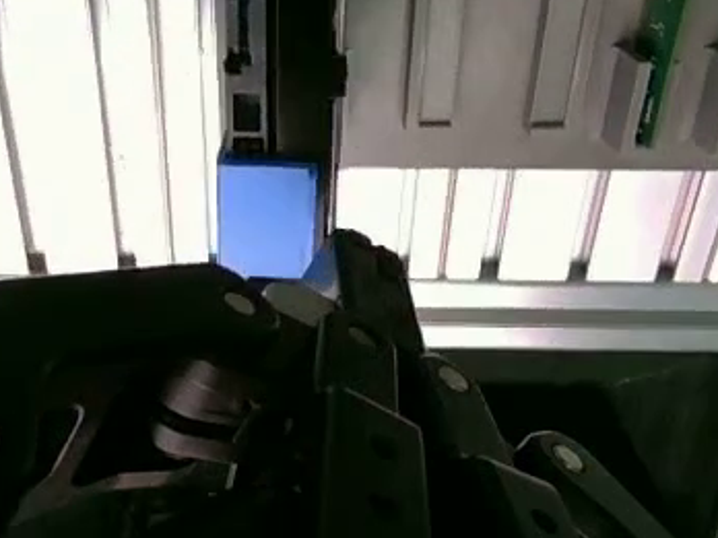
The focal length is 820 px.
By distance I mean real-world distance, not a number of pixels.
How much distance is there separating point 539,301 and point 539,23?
12.5cm

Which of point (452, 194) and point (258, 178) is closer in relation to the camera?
point (258, 178)

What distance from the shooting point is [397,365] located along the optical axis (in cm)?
12.9

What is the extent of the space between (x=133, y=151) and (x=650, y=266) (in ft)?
0.75

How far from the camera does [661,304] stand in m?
0.38

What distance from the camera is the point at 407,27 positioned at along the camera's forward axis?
30.5cm

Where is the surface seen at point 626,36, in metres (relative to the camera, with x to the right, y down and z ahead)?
(0.097, -0.084, 0.313)

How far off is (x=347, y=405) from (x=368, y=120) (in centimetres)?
23.6

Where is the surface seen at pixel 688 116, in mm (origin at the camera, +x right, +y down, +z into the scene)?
(126, -58, 329)

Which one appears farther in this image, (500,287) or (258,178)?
(500,287)

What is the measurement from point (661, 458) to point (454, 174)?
127.4 centimetres

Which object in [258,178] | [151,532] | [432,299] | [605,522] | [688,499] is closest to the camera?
[151,532]

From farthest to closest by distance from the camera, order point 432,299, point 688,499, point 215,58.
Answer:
point 688,499
point 432,299
point 215,58

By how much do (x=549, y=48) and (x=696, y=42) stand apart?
2.24 inches

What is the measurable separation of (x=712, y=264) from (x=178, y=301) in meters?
0.32

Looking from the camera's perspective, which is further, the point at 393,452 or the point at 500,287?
the point at 500,287

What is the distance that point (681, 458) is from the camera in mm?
1460

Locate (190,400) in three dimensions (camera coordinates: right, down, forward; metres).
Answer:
(-0.022, 0.018, 0.107)

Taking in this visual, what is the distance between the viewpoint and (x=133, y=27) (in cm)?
30.7

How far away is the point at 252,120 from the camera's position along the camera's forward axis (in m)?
0.17

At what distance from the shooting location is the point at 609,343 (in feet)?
1.27

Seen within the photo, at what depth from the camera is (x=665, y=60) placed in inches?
11.56

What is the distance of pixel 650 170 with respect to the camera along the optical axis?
34.1 cm
